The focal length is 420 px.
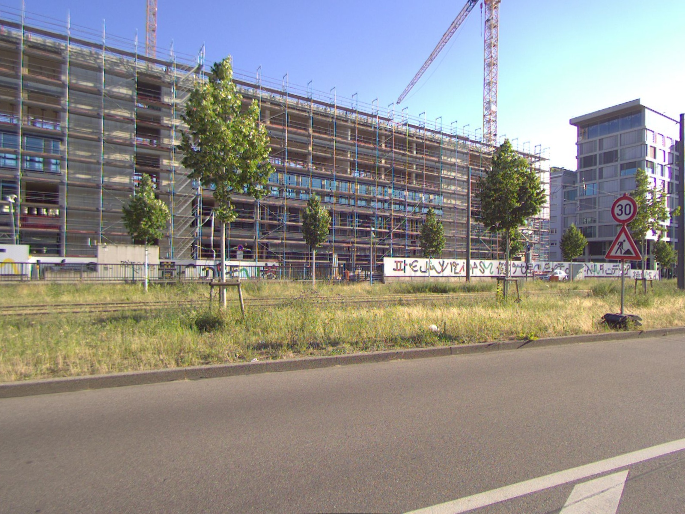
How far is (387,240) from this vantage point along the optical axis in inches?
2222

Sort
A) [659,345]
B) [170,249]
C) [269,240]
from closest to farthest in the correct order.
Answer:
[659,345] → [170,249] → [269,240]

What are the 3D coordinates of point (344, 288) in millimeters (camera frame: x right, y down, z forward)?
(158, 1898, 26938)

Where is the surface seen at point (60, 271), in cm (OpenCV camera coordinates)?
(-2140, 104, 3260)

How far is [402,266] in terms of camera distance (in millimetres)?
48870

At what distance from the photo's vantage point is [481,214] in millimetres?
14922

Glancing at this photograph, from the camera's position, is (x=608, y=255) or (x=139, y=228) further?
(x=139, y=228)

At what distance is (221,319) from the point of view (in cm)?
880

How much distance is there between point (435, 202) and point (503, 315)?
51750mm

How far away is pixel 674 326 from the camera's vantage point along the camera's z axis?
30.9 ft

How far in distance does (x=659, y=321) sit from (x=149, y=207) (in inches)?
852

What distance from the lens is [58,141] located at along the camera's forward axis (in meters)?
37.7

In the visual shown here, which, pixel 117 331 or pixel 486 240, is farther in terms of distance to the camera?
pixel 486 240

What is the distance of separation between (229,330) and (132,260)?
81.5 feet

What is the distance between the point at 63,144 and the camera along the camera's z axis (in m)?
37.8

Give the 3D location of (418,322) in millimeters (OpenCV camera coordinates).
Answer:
(1579, 1300, 8687)

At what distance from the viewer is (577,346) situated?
7.25 m

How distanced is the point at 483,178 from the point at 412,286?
1235 centimetres

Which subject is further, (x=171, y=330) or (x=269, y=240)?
(x=269, y=240)

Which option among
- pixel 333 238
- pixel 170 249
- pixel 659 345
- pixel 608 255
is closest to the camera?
pixel 659 345

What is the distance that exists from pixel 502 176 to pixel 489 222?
1.62m

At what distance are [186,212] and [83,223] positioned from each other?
28.6 ft

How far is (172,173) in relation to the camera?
139ft
